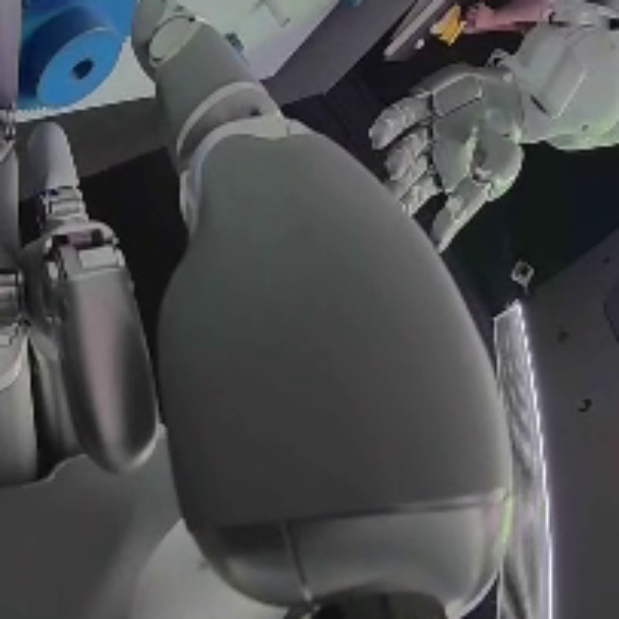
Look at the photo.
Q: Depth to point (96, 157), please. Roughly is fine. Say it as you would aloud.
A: two hundred fifty-eight millimetres
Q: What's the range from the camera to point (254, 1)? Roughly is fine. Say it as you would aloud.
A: two hundred twenty millimetres
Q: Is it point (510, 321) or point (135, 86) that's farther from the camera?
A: point (510, 321)
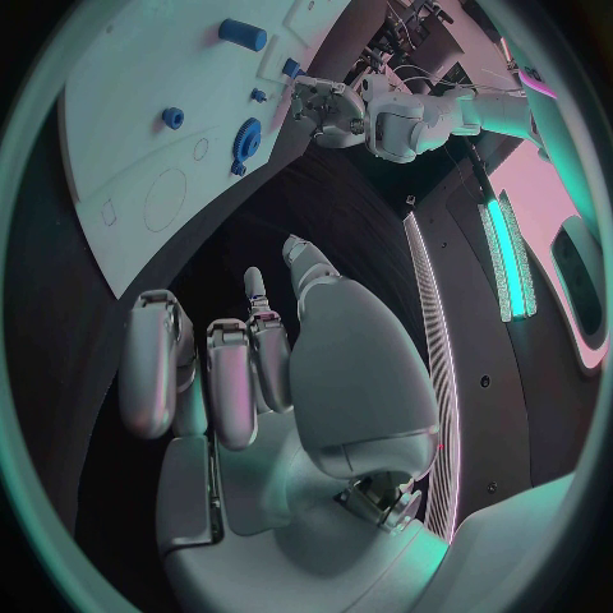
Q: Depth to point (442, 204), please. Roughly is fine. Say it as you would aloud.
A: one thousand five hundred eighty-three millimetres
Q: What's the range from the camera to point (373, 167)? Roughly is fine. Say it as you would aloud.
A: one thousand nine hundred sixty-one millimetres
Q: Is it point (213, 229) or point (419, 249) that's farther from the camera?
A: point (419, 249)
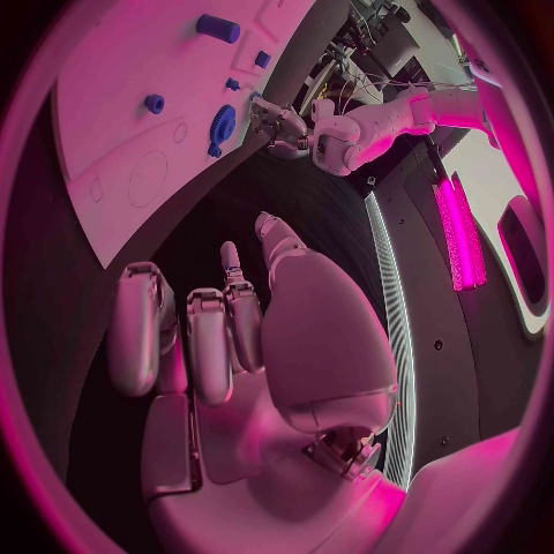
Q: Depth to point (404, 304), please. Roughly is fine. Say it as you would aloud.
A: one thousand eighty-three millimetres
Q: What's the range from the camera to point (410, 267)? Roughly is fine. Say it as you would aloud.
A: one thousand one hundred forty-eight millimetres
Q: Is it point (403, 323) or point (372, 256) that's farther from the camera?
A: point (372, 256)
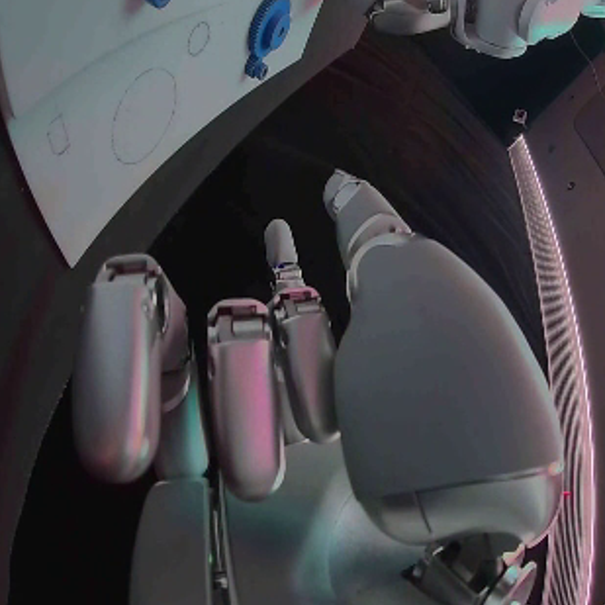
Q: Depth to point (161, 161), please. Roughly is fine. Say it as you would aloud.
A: two hundred fourteen millimetres
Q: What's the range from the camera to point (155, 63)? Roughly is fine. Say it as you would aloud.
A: one hundred thirty-eight millimetres
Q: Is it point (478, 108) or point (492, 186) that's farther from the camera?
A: point (478, 108)
